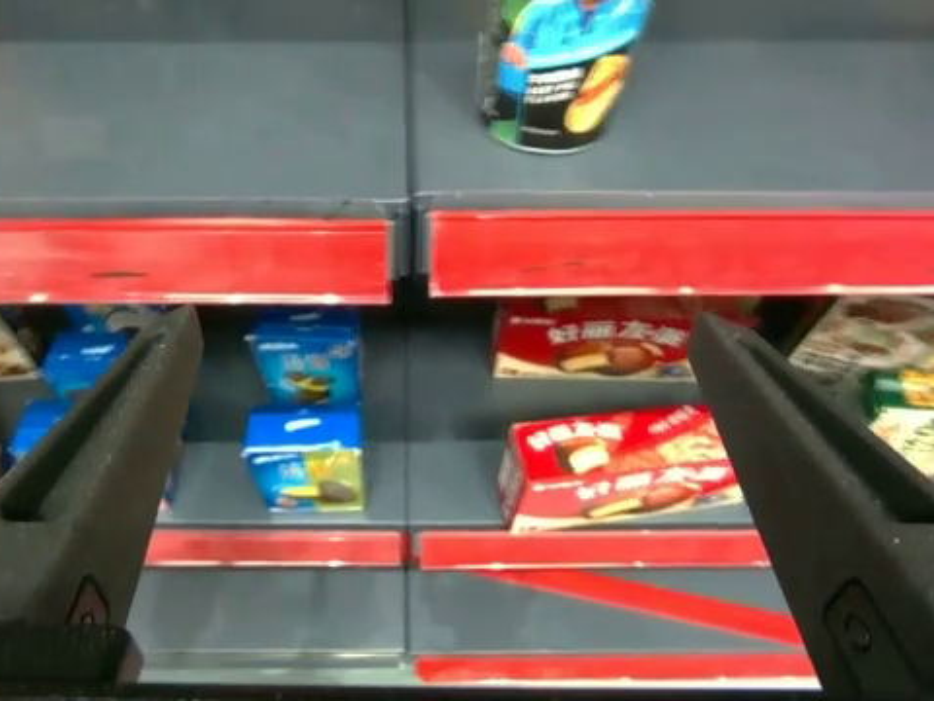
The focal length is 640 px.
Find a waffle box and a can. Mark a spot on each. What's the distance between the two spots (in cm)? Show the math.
Waffle box: pixel (598, 468), depth ≈ 52.6 cm
Can: pixel (555, 41), depth ≈ 28.8 cm
Gap in the image plane ≈ 25.5 cm
Depth gap = 52.6 − 28.8 = 23.8 cm
Distance = √(gap in the image plane² + depth gap²) = √(25.5² + 23.8²) = 34.9 cm
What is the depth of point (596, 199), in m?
0.316
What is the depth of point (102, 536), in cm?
8.1
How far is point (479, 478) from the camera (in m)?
0.624
